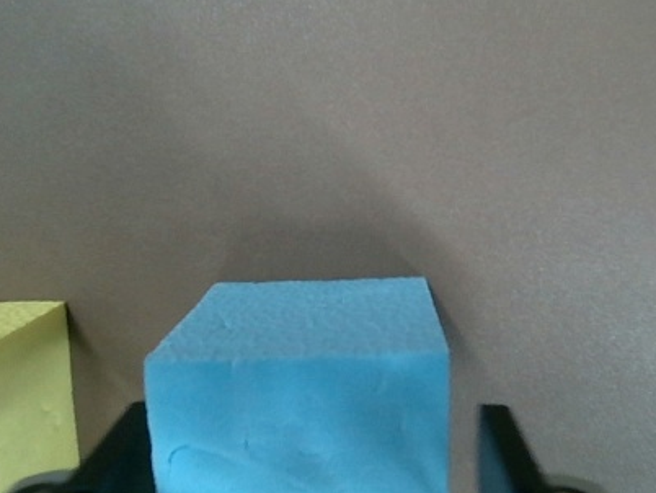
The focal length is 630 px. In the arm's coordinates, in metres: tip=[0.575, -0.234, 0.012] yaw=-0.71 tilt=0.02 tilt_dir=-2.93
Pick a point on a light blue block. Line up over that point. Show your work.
Light blue block: at (301, 456)
Spot straight below the gripper: (319, 448)
Error right in the image: about 0.000 m
Error up in the image: about 0.018 m
Image right, in the arm's axes = (cos(yaw), sin(yaw)) = (cos(-0.71), sin(-0.71)) = (0.758, -0.652)
Image up, in the arm's axes = (-sin(yaw), cos(yaw)) = (0.652, 0.758)
Move = error right * image right + error up * image up = 0.000 * (0.758, -0.652) + 0.018 * (0.652, 0.758) = (0.012, 0.014) m
Goal = tip + move = (0.575, -0.234) + (0.012, 0.014) = (0.587, -0.220) m
Distance to move = sqrt(0.012^2 + 0.014^2) = 0.018 m
Already lined up (within 0.02 m)? 0.018 < 0.02, so yes
